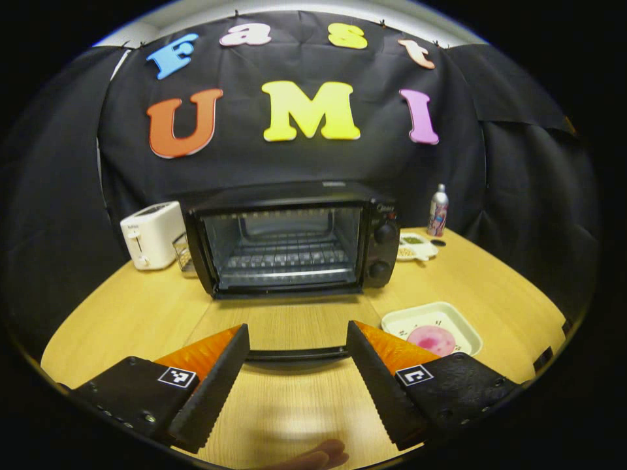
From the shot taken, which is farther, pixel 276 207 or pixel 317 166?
pixel 317 166

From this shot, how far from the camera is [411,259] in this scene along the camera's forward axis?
0.43 metres

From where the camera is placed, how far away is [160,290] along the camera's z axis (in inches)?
12.89

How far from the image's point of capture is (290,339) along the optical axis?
0.24 meters

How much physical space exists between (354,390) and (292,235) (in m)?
0.40

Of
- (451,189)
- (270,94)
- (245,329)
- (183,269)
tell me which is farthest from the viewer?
(451,189)

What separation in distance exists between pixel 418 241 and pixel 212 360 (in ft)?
1.77

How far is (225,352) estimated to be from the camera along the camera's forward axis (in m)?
0.09

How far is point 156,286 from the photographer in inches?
13.34

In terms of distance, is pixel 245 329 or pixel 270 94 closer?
pixel 245 329

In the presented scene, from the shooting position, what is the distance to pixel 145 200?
0.56 m

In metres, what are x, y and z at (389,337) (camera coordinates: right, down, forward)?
(0.050, 0.073, 0.112)

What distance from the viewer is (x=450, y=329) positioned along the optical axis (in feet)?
0.75

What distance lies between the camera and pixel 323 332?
25.7 centimetres

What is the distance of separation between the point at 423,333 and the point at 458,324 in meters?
0.06

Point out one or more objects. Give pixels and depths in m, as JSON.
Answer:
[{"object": "pale square plate", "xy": [458, 323], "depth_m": 0.229}, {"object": "white toaster", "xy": [151, 234], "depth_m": 0.367}, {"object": "small bottle", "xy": [438, 210], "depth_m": 0.535}, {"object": "divided snack dish", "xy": [414, 247], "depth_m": 0.467}, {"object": "black electric oven", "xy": [288, 245], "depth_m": 0.453}, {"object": "wooden table", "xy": [470, 281], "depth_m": 0.335}]

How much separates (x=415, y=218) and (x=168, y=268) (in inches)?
32.77

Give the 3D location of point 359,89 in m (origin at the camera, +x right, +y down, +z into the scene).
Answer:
(0.177, -0.590, 0.559)
